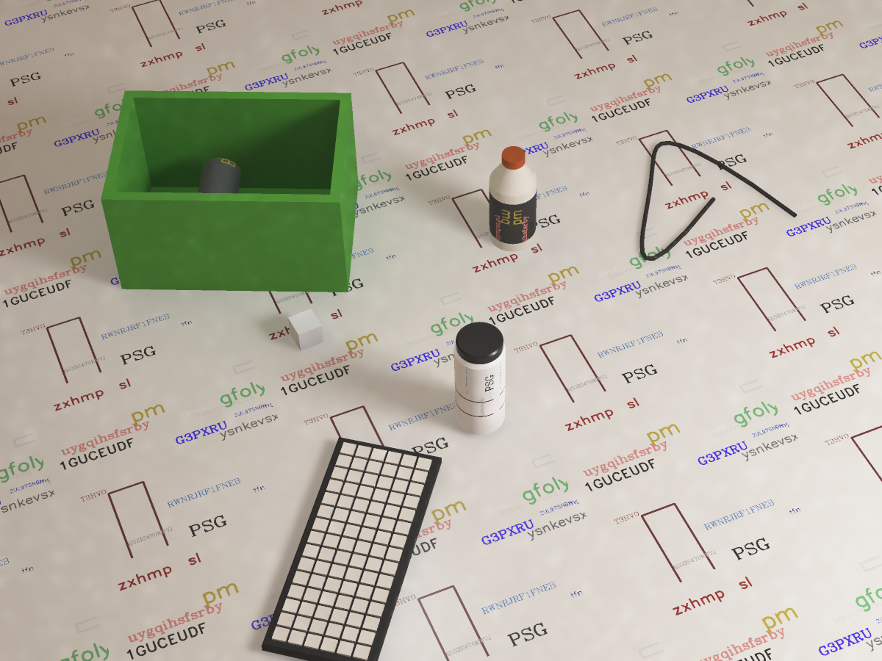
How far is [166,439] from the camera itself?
7.405 ft

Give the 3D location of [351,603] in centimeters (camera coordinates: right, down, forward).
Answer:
(-10.2, 31.1, 208.4)

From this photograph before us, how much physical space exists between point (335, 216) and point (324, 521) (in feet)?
1.297

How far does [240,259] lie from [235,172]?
145 millimetres

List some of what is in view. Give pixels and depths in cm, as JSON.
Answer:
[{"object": "keyboard", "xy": [353, 554], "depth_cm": 212.3}, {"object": "jar", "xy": [480, 378], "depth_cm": 215.9}]

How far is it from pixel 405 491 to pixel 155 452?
1.042 ft

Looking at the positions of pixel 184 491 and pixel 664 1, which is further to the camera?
pixel 664 1

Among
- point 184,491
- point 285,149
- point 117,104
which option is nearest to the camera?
point 184,491

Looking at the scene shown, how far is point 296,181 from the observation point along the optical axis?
2517mm

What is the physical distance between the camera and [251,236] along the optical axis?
2331mm

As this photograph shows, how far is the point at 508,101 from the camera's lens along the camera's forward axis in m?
2.635

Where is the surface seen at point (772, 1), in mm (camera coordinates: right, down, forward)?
(502, -498, 2765)

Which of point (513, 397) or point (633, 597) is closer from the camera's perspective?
point (633, 597)

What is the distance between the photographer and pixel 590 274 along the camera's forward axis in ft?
7.932

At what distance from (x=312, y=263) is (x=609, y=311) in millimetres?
391

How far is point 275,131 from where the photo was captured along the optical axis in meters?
2.446

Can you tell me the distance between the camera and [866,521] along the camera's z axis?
2157 millimetres

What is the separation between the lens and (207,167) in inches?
96.10
